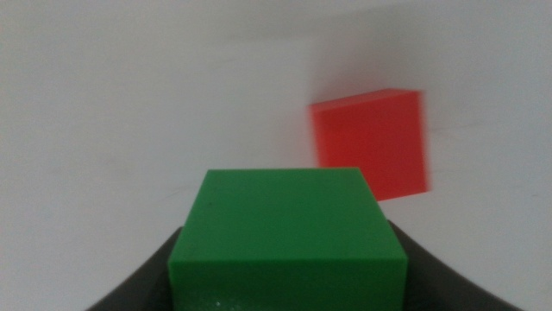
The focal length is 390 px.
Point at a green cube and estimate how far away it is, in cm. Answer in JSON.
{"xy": [288, 246], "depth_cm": 9.5}
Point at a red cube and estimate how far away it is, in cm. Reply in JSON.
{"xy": [368, 124], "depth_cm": 18.2}
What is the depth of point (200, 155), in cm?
23.5
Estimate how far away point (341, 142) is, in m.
0.183
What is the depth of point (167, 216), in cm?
24.0
